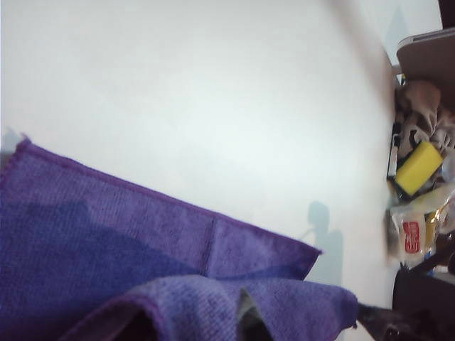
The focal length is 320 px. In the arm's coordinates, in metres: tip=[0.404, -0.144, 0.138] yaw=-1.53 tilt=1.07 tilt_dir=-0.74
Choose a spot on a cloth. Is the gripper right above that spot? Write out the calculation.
Cloth: at (106, 235)
Going straight down, the gripper lands at: (56, 269)
Gap right in the picture: about 0.025 m
Gap up in the picture: about 0.015 m
Picture right, in the arm's axes = (cos(yaw), sin(yaw)) = (cos(-1.53), sin(-1.53)) = (0.041, -0.999)
Picture up, in the arm's axes = (-sin(yaw), cos(yaw)) = (0.999, 0.041)
Move = gap right * picture right + gap up * picture up = 0.025 * (0.041, -0.999) + 0.015 * (0.999, 0.041) = (0.016, -0.024) m
New position = tip + move = (0.404, -0.144) + (0.016, -0.024) = (0.420, -0.168) m
Length of the move = sqrt(0.016^2 + (-0.024)^2) = 0.029 m
Lined up (within 0.02 m)? 0.029 >= 0.02, so no
